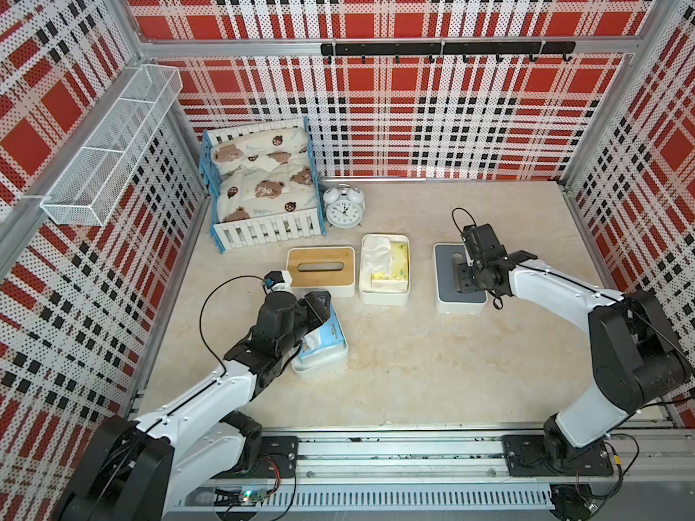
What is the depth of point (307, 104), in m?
1.085
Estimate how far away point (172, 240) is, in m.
1.092
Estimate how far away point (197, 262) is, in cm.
105.1
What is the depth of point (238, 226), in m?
1.015
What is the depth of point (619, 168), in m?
1.036
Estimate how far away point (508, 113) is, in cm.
110.2
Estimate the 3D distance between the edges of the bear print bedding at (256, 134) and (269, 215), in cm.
24.0
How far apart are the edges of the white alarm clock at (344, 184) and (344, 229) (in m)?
0.137
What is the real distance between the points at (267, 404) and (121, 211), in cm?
54.2
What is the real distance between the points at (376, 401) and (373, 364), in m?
0.077
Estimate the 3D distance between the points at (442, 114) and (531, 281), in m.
0.636
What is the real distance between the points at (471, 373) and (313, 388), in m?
0.350
